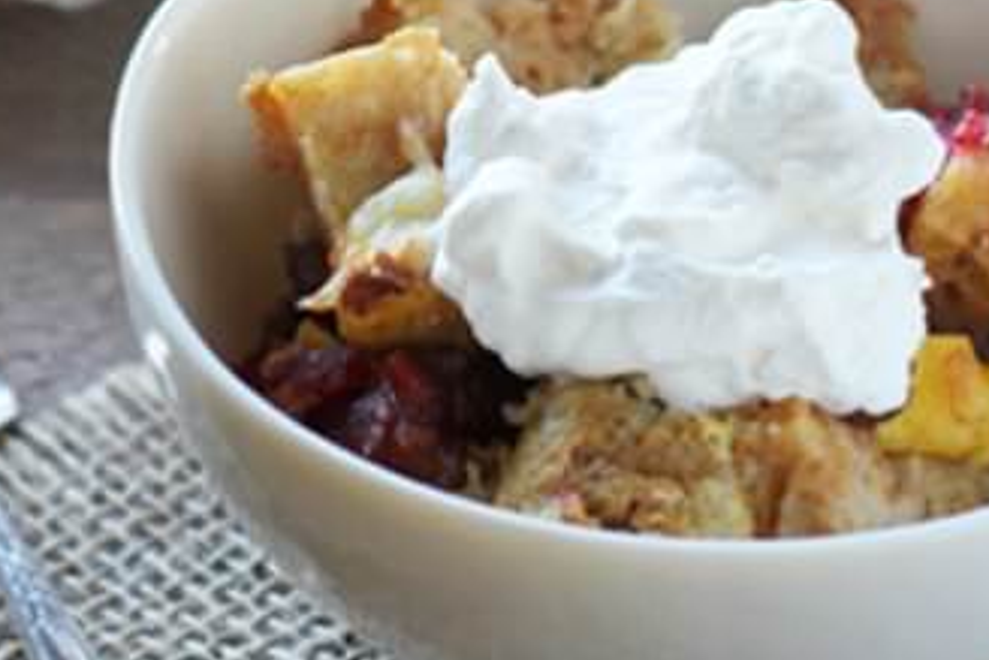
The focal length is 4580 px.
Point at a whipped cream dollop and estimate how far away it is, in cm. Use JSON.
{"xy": [695, 221], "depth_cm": 50.7}
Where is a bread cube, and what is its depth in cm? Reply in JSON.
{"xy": [535, 28], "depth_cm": 56.9}
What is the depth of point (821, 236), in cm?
50.9
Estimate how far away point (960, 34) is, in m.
0.58
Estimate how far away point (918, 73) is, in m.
0.58
